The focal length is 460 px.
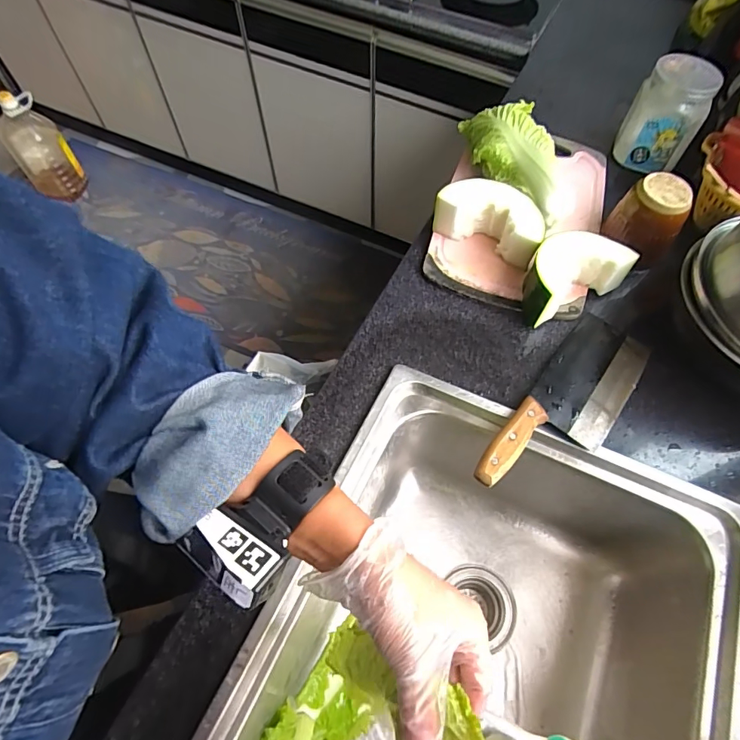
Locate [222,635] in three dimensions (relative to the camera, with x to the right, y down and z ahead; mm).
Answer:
(-135, 247, 421)

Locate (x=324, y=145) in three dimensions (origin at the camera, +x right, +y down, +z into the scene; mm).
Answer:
(-134, -697, 1491)

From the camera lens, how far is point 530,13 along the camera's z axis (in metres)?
1.175

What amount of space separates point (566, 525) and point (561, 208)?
0.454 m

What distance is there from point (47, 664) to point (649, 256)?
29.55 inches

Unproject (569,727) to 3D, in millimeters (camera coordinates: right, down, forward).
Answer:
(250, 447, 525)

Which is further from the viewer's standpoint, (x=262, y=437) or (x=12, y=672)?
(x=262, y=437)

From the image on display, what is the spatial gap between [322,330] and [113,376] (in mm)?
1356

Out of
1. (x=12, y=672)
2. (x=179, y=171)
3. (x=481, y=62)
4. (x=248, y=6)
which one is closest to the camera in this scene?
(x=12, y=672)

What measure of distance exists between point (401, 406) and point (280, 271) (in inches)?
49.27

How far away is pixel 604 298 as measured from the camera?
643mm

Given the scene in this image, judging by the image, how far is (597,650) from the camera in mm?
570

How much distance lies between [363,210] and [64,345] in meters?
1.503

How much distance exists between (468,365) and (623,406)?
19.5 cm

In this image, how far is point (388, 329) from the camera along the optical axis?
23.90 inches

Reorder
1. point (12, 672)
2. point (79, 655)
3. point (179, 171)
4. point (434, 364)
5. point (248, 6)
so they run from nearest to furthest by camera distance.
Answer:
1. point (12, 672)
2. point (79, 655)
3. point (434, 364)
4. point (248, 6)
5. point (179, 171)

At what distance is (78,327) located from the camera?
24.9 centimetres

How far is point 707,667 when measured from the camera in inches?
16.03

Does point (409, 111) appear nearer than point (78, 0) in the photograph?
Yes

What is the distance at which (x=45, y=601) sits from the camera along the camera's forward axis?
214 millimetres

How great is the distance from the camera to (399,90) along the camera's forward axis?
1206 millimetres

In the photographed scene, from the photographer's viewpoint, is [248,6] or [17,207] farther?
[248,6]

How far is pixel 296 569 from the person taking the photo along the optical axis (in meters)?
0.447
